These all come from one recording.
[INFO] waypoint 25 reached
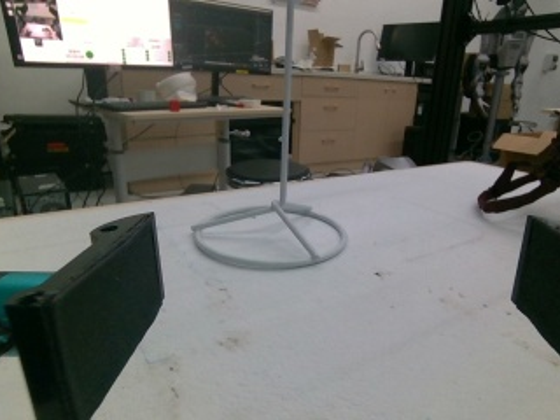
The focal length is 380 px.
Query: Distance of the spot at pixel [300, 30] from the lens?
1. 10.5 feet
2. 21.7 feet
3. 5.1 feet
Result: 1.
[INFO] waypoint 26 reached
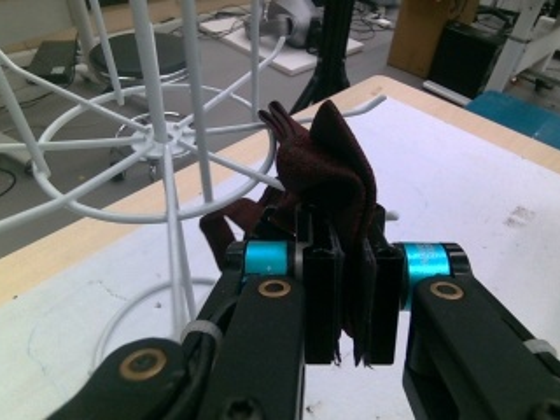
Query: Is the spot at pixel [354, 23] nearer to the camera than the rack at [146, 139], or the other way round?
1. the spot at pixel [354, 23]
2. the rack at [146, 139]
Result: 2.
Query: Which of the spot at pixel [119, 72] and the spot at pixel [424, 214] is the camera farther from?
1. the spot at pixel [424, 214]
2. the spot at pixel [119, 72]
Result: 2.
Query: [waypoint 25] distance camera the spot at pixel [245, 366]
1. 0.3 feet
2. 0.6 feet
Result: 2.
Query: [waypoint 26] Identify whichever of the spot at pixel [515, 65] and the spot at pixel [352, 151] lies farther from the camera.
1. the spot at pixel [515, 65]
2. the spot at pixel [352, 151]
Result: 1.
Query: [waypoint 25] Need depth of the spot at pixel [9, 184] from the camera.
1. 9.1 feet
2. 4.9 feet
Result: 2.
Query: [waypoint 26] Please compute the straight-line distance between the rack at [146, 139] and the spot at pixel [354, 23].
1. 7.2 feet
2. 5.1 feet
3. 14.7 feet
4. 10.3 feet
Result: 4.
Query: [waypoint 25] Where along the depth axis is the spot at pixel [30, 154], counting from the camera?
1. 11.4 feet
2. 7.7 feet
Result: 2.
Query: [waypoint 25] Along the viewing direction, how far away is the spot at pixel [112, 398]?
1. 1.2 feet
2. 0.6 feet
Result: 2.
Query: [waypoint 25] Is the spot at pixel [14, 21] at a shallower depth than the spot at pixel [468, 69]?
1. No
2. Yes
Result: 2.
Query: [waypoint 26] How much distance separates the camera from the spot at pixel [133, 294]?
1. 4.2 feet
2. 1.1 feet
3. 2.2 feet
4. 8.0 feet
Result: 2.
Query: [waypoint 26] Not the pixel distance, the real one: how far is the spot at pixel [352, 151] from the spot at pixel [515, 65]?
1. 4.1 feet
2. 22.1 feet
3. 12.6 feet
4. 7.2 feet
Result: 4.
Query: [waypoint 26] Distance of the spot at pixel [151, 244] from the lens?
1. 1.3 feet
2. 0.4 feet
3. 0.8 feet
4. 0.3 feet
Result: 1.
